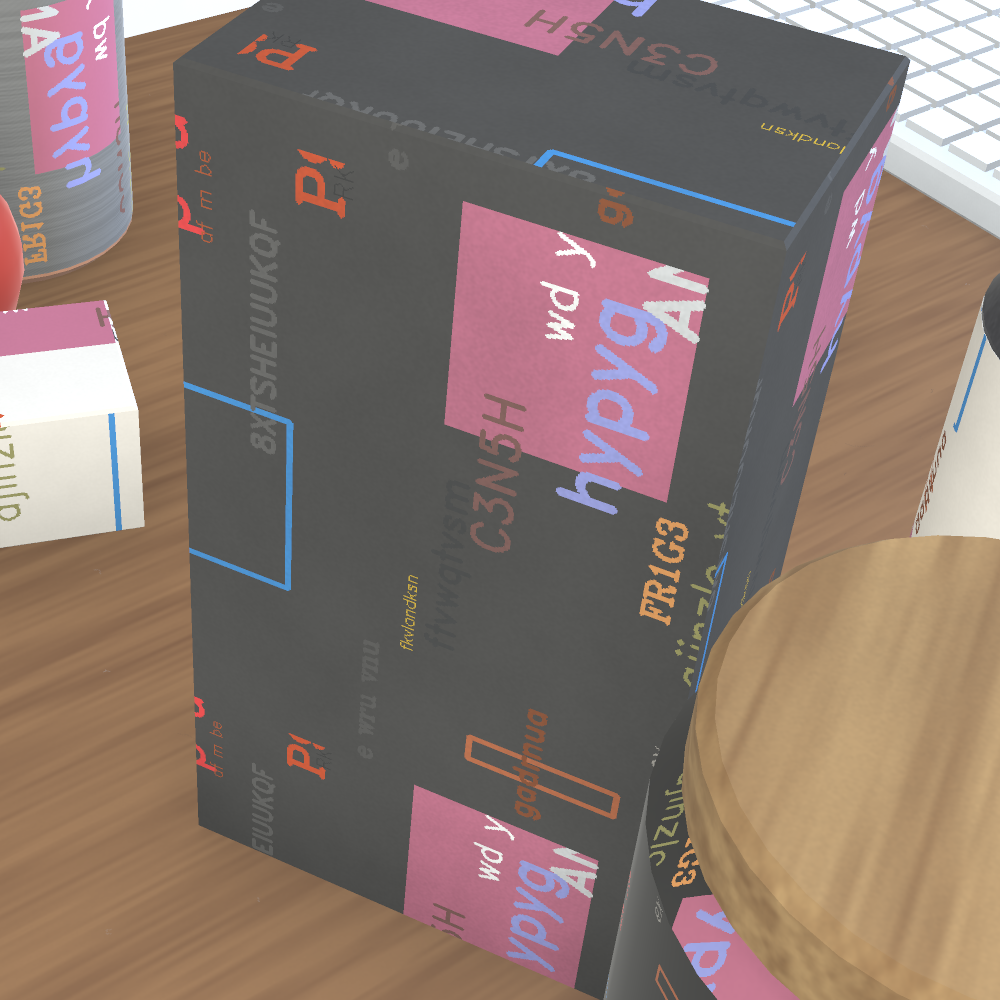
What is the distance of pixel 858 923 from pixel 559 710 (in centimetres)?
12.1

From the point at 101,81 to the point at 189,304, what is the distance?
0.754 feet

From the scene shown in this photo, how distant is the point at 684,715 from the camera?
0.241m

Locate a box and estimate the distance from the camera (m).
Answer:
(496, 420), 0.279 m

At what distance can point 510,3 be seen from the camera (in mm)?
289

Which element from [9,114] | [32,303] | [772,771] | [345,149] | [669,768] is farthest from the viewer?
[32,303]

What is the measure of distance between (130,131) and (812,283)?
1.227ft

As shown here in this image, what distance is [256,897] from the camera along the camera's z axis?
366 mm

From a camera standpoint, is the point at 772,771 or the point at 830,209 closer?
the point at 772,771

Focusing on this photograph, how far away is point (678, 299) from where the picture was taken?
0.252 m

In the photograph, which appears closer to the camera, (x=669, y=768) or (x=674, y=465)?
(x=669, y=768)

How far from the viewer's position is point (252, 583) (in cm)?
32.6

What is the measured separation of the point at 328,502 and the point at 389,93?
0.074m

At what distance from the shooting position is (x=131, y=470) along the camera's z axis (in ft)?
1.425

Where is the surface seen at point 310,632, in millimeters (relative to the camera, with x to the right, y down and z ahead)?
(-34, 24, 327)

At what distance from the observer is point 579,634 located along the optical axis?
0.298 metres

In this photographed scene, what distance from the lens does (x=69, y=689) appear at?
1.328 feet

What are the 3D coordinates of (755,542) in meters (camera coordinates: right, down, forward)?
(0.044, 0.007, 0.309)
